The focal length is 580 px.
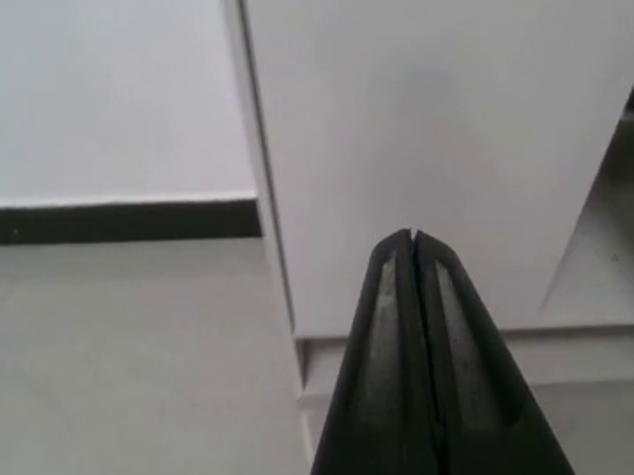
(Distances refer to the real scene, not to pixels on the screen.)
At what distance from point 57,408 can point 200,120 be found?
1.059 feet

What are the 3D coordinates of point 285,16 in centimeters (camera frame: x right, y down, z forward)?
(-1.5, -10.5, 28.5)

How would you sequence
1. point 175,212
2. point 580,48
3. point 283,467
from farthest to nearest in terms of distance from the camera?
point 175,212
point 283,467
point 580,48

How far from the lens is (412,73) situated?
0.309m

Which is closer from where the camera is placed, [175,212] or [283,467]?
[283,467]

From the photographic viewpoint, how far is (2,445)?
22.50 inches

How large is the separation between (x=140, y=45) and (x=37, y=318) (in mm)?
320

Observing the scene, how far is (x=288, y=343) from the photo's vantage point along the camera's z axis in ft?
1.627

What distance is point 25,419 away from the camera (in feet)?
1.923

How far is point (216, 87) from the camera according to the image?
574 millimetres

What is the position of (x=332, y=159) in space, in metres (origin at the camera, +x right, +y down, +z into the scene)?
(0.010, -0.046, 0.350)

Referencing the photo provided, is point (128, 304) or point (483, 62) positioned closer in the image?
point (483, 62)

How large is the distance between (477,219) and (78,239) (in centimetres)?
49.2

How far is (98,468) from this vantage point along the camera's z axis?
552 mm

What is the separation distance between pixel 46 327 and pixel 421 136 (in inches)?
19.48

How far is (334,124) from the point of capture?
331mm

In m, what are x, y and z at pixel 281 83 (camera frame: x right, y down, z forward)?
(-0.018, -0.080, 0.312)

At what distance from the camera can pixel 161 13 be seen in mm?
525

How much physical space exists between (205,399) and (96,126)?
0.297 meters

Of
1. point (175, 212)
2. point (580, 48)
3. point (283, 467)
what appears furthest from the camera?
point (175, 212)

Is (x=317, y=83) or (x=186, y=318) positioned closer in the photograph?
(x=317, y=83)

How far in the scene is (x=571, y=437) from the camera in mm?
548

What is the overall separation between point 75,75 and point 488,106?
0.411m
